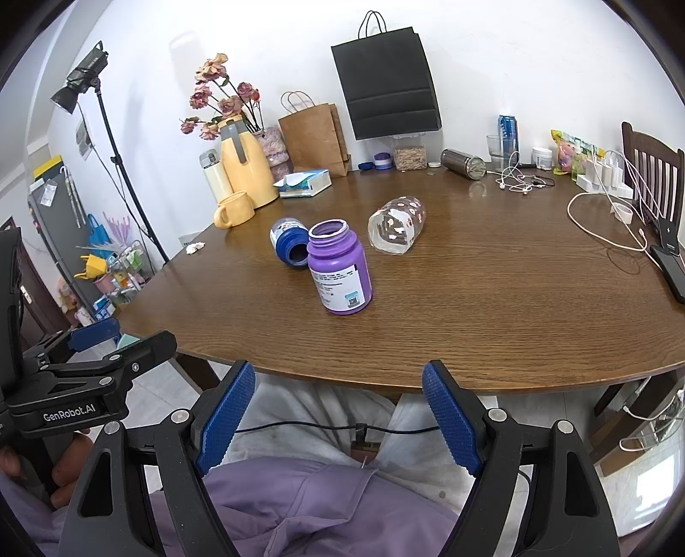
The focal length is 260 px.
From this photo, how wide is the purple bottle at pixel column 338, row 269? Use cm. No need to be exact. Around 6 centimeters
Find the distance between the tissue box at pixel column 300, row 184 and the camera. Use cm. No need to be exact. Around 69 centimeters
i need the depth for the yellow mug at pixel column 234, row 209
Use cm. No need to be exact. Around 67 centimeters
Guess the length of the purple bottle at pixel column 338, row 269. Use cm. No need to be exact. Around 11 centimeters
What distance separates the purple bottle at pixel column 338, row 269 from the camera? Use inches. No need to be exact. Around 10 inches
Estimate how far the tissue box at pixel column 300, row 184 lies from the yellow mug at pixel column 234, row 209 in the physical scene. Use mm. Around 198 millimeters
